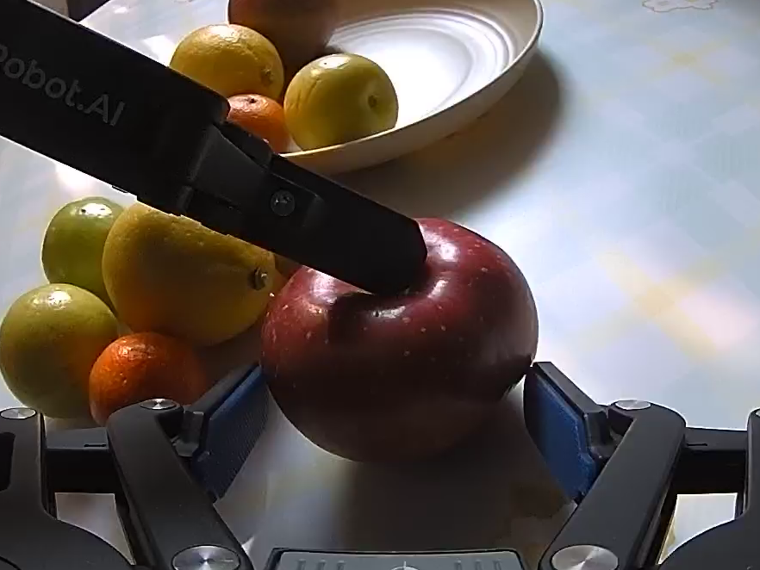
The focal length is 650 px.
Query: Grasp planning: width of the green apple seen at (342, 96)?
Result: 4.7 cm
Query: Work out how far the red apple seen at (376, 376) is from the camera's viewpoint.
Result: 12.0 cm
Query: Depth estimate for the green apple seen at (342, 96), please.
Result: 25.4 cm
Query: Depth to the small brown round fruit seen at (285, 0), please.
Result: 32.9 cm
